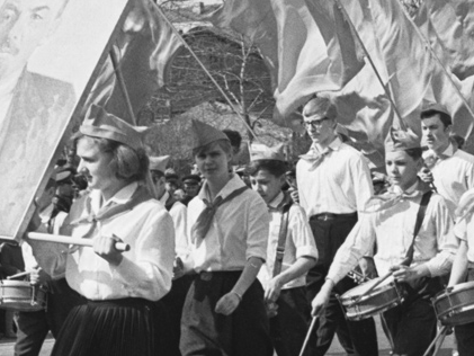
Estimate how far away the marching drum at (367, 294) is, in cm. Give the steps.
Edge pixels: (342, 310), (401, 287)
Actual size ≈ 34.3 cm
Size in the image = √((401 - 342)² + (310 - 287)²) = 63 px
Focal length ≈ 1410 px
Distance from the camera = focal length × actual size / size in the image = 1410 × 34.3 / 63 = 767.7 cm
